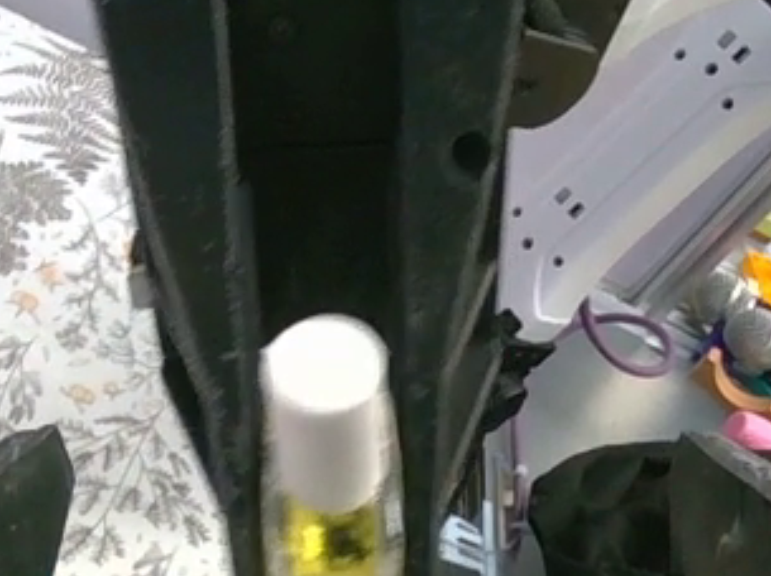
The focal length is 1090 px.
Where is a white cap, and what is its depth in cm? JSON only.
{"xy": [327, 420], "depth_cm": 14.2}
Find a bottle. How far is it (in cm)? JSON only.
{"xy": [334, 529], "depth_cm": 16.5}
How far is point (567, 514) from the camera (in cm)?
67.5
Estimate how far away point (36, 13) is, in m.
0.83
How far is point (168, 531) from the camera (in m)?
0.56
